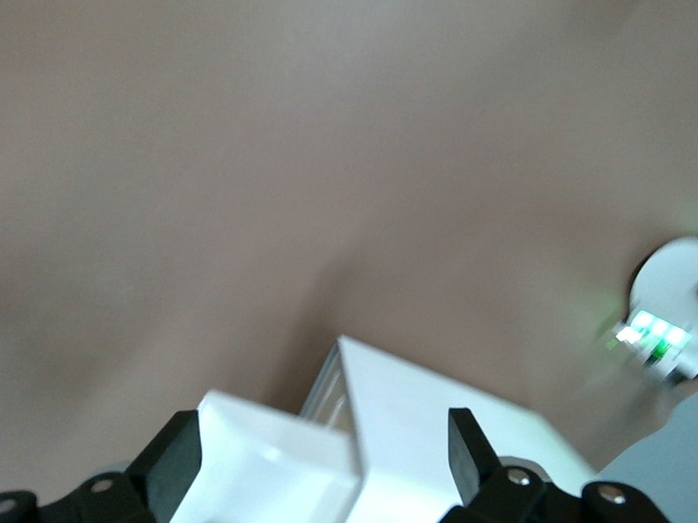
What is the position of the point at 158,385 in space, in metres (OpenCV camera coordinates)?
(-0.271, 0.171, 0.589)

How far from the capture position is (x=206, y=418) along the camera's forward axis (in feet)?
1.198

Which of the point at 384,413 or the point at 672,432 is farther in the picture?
the point at 672,432

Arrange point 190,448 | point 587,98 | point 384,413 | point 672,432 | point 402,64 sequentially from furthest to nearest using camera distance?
point 672,432 → point 587,98 → point 402,64 → point 384,413 → point 190,448

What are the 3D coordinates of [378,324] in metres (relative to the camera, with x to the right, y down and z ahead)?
(0.039, 0.087, 0.602)

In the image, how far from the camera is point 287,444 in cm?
36.2

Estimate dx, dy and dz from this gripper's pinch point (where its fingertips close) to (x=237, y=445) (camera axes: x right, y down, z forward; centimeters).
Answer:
(-8.9, 10.0, 20.3)

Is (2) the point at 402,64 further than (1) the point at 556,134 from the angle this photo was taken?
No

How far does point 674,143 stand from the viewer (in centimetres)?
58.0

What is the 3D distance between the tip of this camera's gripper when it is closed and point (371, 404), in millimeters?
290

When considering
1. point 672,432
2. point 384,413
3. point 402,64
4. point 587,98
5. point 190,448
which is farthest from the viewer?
point 672,432

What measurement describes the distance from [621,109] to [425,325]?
39.2 cm

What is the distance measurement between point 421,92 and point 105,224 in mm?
430

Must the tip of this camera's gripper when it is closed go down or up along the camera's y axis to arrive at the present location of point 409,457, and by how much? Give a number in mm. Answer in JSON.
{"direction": "down", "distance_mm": 115}

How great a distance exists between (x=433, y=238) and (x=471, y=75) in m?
0.211

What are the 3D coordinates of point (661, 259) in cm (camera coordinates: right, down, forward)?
(45.1, -0.5, 60.7)

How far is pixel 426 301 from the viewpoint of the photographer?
23.69 inches

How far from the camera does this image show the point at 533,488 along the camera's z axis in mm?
100

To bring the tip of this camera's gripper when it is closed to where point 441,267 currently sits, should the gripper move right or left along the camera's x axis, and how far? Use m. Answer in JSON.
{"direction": "right", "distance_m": 0.136}

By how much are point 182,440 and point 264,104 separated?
454 millimetres

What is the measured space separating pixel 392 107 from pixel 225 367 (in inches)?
16.43

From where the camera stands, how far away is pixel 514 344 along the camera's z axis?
25.06 inches

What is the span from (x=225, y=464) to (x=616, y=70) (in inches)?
25.68

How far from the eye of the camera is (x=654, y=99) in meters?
0.560

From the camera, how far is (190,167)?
520 millimetres

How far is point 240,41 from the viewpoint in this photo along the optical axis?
0.489 m

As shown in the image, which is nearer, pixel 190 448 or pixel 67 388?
pixel 190 448
